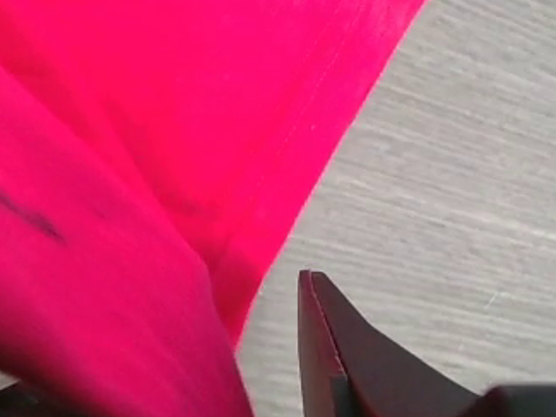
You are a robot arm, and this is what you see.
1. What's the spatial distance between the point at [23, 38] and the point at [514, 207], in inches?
I'd say 6.2 inches.
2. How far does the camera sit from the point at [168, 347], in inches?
3.9 inches.
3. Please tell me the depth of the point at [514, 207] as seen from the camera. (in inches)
About 8.8 inches from the camera.
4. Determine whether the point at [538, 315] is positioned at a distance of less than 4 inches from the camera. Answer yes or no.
No.
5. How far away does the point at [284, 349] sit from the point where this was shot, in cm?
Somewhere near 19.3 centimetres.
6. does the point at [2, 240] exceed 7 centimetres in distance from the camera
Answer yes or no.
Yes.
